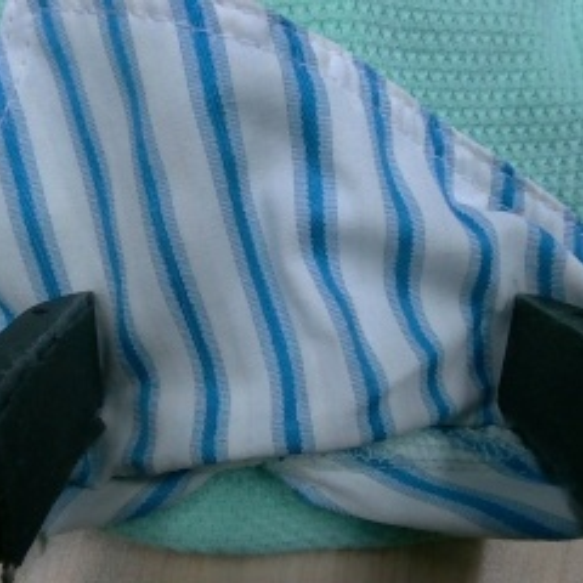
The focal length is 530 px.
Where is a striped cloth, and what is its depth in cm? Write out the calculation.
Position in the image: (251, 244)
Edge pixels: (136, 513), (407, 98)
Apparent size = sqrt((407 - 136)^2 + (513 - 98)^2) = 496 px
True size: about 8.2 cm
Distance from the camera = focal length * true size / apparent size = 530 * 8.2 / 496 = 8.8 cm
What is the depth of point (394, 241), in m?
0.083
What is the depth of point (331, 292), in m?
0.085
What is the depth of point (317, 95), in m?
0.083
